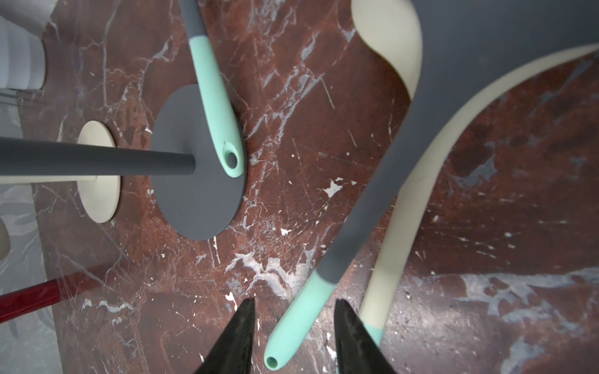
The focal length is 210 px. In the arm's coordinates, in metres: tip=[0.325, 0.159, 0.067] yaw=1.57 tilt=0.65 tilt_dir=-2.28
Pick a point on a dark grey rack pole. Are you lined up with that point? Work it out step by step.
Dark grey rack pole: pixel (80, 157)
Where the gripper would land if lowered straight down: (319, 279)
Error right in the picture ~ -0.134 m
Error up in the picture ~ 0.065 m
Picture right, in the arm's axes = (cos(yaw), sin(yaw)) = (cos(1.57), sin(1.57)) = (0.001, 1.000)
Picture up, in the arm's axes = (-sin(yaw), cos(yaw)) = (-1.000, 0.001)
Move = error right * picture right + error up * picture up = -0.134 * (0.001, 1.000) + 0.065 * (-1.000, 0.001) = (-0.065, -0.134) m
Target = tip + move = (0.325, 0.159) + (-0.065, -0.134) = (0.260, 0.025) m
Length of the move = sqrt((-0.065)**2 + (-0.134)**2) = 0.149 m
Lined up (within 0.02 m)? 0.149 >= 0.02, so no
